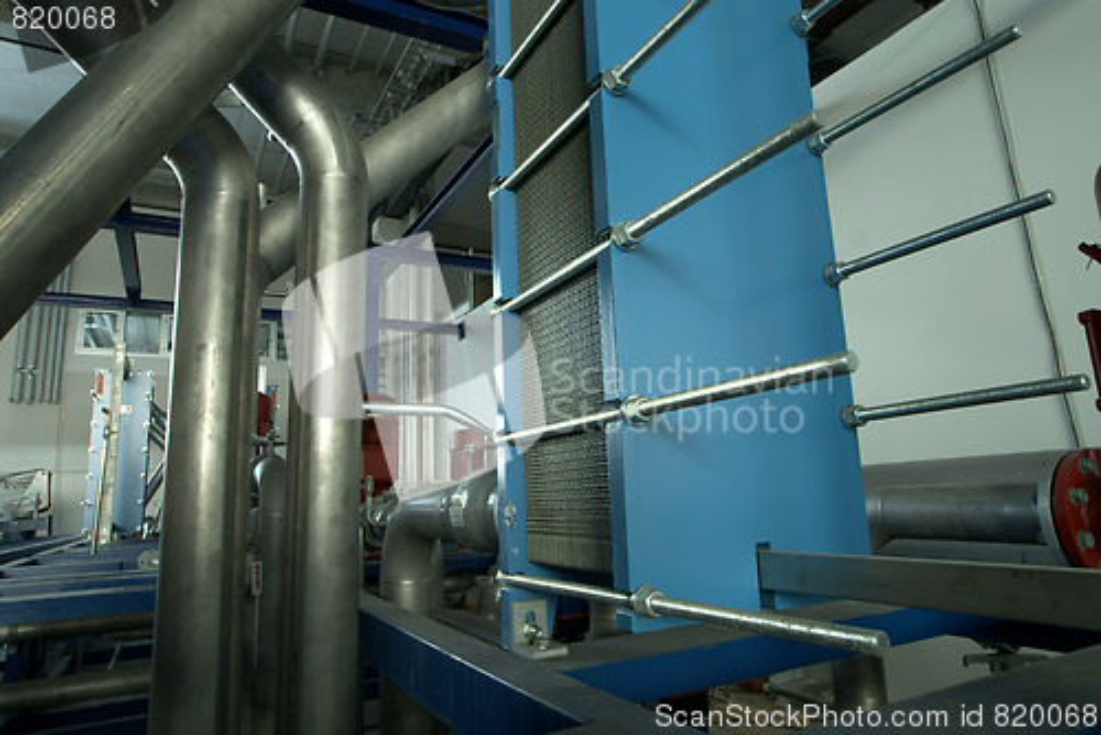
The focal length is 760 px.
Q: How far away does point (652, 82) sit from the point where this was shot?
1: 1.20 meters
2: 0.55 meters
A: 1: 1.20 meters
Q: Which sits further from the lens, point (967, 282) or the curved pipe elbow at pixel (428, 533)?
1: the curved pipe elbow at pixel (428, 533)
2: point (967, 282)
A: 2: point (967, 282)
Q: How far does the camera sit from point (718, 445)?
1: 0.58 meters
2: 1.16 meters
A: 2: 1.16 meters
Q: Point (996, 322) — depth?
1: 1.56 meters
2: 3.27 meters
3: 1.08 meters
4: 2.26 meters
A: 4: 2.26 meters
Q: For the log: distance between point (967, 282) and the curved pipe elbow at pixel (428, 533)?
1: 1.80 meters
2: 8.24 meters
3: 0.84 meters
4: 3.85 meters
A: 1: 1.80 meters
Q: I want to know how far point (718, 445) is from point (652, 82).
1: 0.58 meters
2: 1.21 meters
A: 1: 0.58 meters
